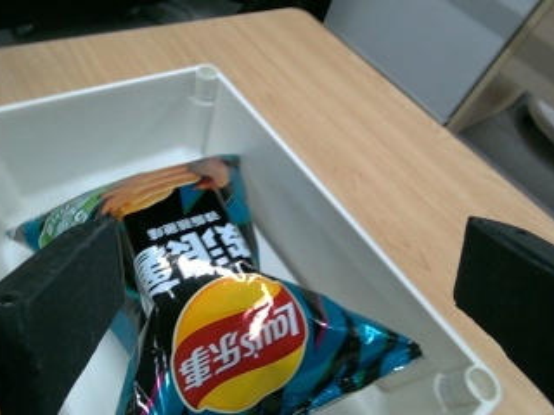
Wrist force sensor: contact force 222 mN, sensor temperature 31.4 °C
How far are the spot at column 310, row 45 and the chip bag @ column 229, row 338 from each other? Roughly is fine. 47 cm
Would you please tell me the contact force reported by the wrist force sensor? The reported contact force is 222 mN.
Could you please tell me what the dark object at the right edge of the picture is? A gripper finger
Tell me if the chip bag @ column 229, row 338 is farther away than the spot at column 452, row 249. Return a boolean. false
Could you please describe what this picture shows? A shiny blue and black bag of Lay's chips lies in a white plastic bin on a wood-grain table, with dark gripper fingers visible at the left and right edges.
